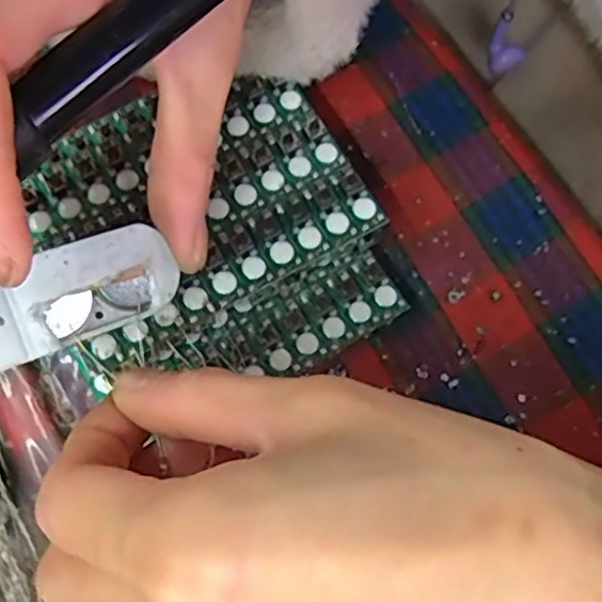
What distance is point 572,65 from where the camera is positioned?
35.1cm

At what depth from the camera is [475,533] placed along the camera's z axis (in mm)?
115

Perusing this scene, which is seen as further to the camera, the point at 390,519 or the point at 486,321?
the point at 486,321

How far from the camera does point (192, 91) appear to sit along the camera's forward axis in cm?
17.0

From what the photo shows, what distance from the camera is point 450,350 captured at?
22.4 cm

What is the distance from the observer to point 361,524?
0.113m

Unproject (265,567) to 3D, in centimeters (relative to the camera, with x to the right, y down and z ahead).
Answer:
(-0.6, 4.2, 11.0)

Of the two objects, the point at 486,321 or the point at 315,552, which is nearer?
the point at 315,552

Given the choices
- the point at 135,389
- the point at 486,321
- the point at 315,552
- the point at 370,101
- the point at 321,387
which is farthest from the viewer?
the point at 370,101

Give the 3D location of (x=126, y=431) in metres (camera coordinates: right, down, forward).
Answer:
(-0.041, 0.031, 0.164)

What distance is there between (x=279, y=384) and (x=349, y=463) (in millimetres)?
30

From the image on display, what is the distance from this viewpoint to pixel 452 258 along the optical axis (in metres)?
0.234

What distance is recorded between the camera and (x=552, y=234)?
0.772 ft

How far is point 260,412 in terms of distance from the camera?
0.468 feet

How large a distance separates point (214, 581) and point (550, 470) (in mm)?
62

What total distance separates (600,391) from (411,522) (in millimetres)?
131

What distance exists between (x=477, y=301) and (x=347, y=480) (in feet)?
0.413

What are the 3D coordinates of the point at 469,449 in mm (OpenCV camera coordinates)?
(30, 27, 125)

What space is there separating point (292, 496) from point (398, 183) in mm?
152

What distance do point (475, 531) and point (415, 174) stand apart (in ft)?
0.503

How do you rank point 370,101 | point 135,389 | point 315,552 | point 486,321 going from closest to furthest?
point 315,552 < point 135,389 < point 486,321 < point 370,101

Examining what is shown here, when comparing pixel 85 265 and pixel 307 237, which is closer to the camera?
pixel 85 265

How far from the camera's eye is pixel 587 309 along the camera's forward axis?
228 mm
